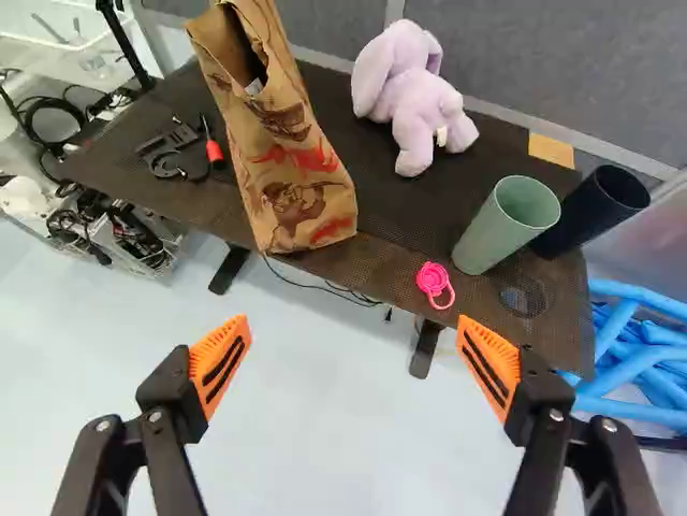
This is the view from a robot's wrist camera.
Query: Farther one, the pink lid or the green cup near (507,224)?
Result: The pink lid.
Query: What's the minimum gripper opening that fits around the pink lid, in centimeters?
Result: About 5.1 cm.
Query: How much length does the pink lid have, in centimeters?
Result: About 8.9 cm.
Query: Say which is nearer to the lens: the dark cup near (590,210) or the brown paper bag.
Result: The brown paper bag.
